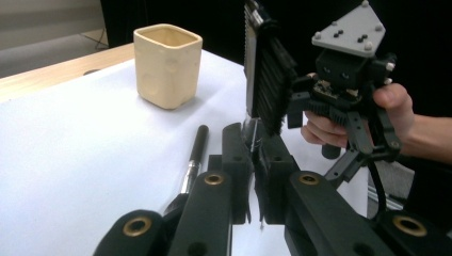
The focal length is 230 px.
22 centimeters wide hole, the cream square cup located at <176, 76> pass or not yes
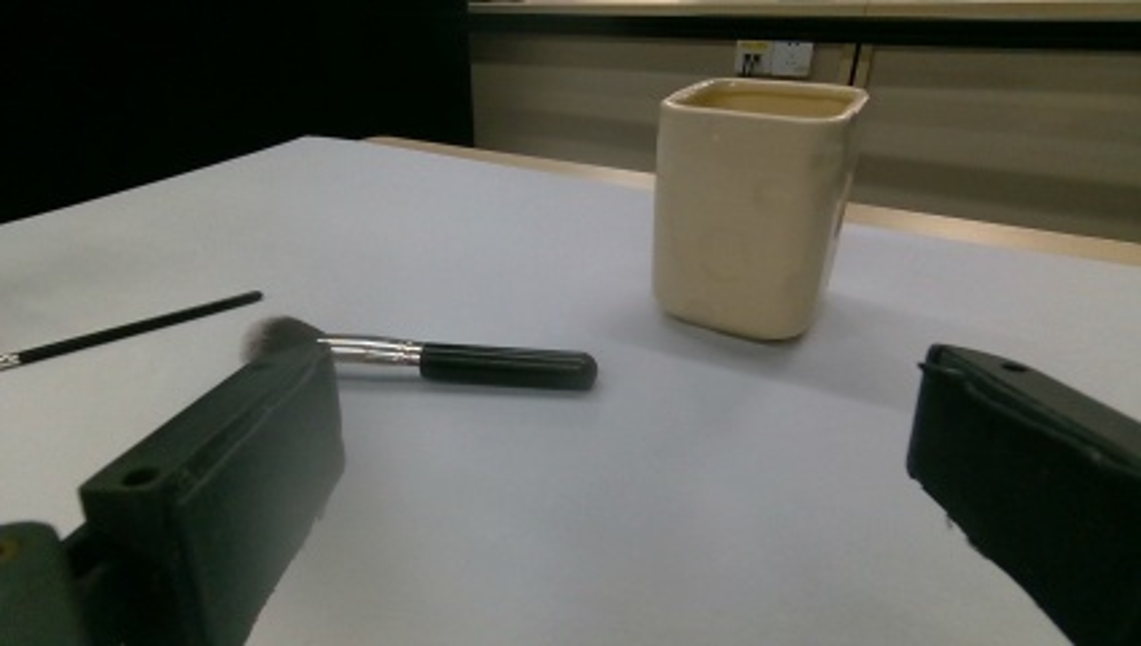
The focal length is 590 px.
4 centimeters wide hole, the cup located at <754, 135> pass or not no
